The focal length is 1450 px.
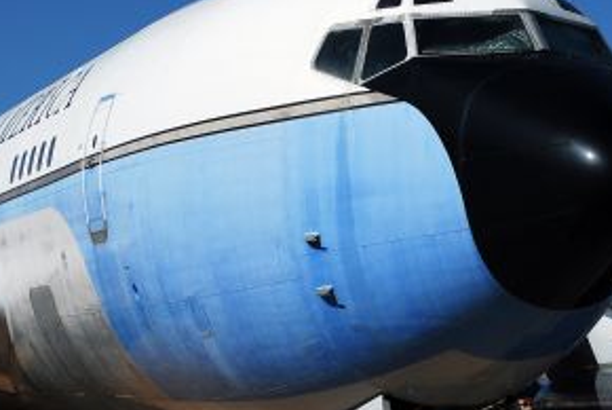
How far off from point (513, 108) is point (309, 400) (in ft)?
8.59

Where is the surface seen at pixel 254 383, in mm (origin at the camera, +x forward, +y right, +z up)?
(9909, -354, -1221)

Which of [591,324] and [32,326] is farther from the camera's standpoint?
[32,326]

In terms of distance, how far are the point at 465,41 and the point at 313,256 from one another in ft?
5.39

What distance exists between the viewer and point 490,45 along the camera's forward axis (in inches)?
356

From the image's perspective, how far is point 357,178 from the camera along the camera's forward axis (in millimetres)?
8731

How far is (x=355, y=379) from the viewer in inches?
360

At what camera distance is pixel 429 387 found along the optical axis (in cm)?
903

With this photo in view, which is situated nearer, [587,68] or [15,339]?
[587,68]

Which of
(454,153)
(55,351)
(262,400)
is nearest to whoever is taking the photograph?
(454,153)

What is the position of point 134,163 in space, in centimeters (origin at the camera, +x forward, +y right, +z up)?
(1082, -127, 30)

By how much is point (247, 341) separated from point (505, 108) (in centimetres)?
257

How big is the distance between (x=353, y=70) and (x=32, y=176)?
4.86 meters

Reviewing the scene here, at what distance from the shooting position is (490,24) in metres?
9.16

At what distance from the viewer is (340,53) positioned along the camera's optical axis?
9.32 meters

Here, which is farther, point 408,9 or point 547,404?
point 547,404

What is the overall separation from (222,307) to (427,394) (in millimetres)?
1551

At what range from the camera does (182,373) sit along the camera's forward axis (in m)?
10.7

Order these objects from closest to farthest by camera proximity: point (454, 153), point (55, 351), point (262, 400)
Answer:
1. point (454, 153)
2. point (262, 400)
3. point (55, 351)

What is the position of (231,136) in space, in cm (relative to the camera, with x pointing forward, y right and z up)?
(975, -50, 46)

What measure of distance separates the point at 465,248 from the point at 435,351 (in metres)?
0.79

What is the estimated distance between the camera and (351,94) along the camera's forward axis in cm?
898

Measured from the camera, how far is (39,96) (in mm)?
15409
